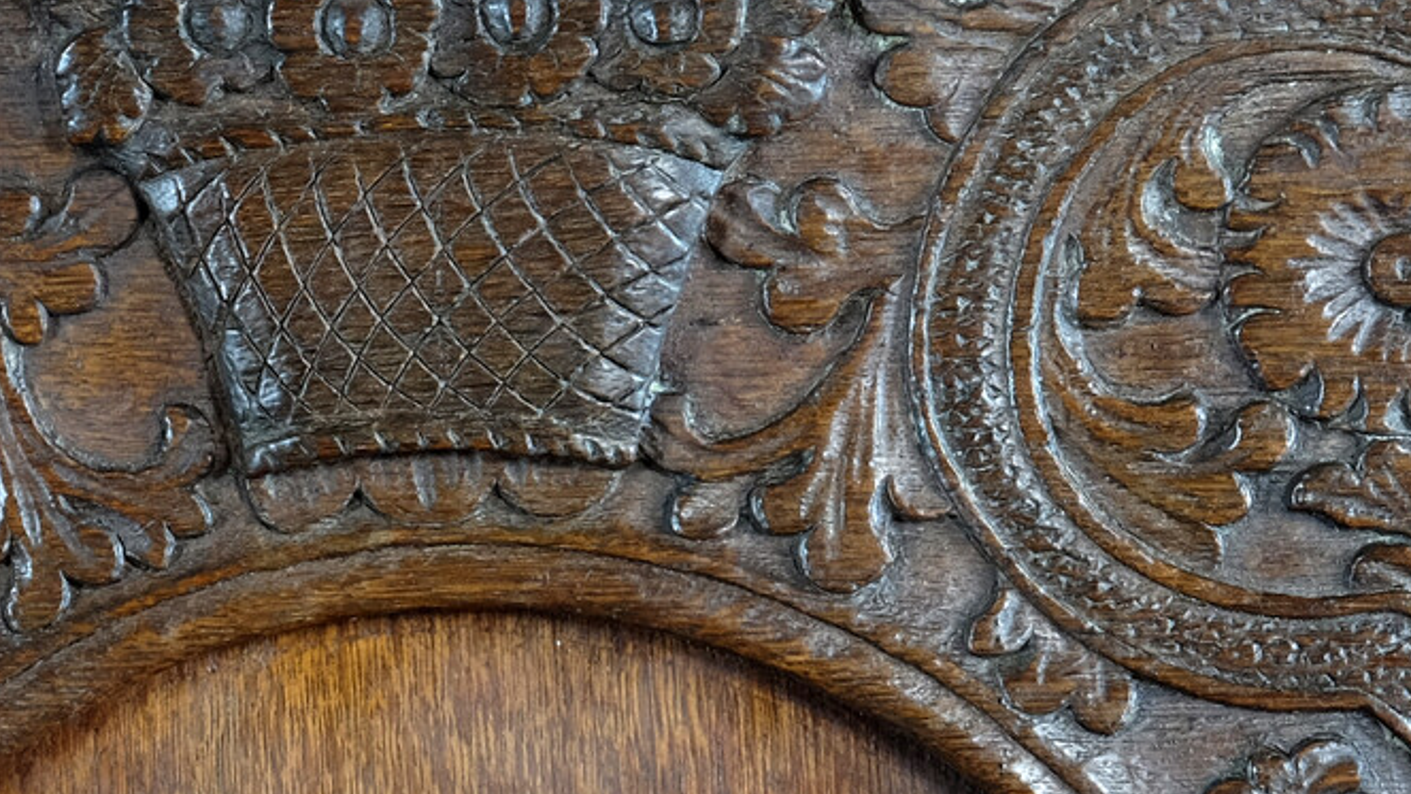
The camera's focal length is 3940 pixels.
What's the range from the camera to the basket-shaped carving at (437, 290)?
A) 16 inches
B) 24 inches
B
